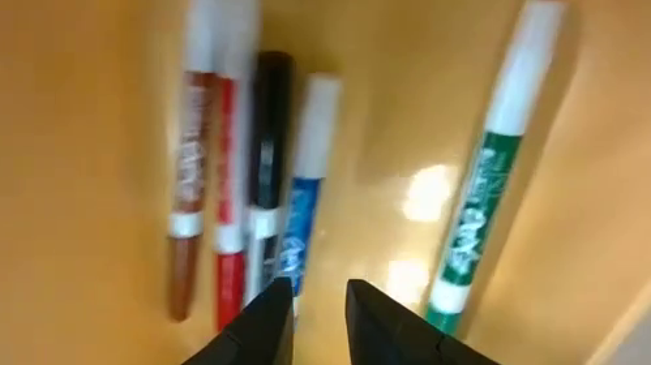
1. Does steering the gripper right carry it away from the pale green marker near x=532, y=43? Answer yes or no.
No.
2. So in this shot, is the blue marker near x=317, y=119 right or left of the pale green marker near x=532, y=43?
Left.
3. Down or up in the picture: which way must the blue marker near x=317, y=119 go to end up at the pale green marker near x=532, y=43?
Up.
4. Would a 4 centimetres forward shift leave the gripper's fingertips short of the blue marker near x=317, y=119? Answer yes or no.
No.
